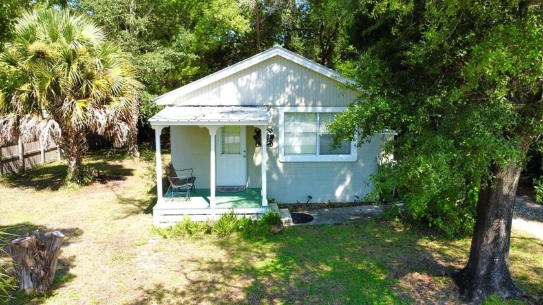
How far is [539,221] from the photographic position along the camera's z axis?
9133 mm

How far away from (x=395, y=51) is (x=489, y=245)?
5.50 m

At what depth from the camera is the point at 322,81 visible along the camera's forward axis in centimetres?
1022

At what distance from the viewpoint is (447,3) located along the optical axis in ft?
15.1

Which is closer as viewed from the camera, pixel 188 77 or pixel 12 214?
pixel 12 214

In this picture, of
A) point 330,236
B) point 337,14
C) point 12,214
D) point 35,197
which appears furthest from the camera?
point 337,14

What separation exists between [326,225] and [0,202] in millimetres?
9540

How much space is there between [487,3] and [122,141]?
10.7 m

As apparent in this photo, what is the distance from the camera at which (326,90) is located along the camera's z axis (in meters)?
10.2

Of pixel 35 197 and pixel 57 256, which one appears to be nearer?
pixel 57 256

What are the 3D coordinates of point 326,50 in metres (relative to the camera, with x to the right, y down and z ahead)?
(3.49, -6.42, 22.44)

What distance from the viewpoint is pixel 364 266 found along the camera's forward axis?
6.45m

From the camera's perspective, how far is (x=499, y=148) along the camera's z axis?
4008mm

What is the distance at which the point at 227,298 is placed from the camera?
212 inches

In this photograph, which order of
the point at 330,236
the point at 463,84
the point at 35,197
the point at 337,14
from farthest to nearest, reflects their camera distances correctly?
1. the point at 337,14
2. the point at 35,197
3. the point at 330,236
4. the point at 463,84

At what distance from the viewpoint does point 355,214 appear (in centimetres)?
959

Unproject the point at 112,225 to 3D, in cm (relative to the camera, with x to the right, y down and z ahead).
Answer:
(-392, 180, 874)

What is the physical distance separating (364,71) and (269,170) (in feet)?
15.4

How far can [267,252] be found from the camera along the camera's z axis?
7082 millimetres

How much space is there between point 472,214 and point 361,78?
12.6 ft

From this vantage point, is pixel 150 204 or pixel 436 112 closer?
pixel 436 112

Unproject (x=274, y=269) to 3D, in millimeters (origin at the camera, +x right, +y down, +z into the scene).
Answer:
(52, 2083, 6348)

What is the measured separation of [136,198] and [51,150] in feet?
28.8
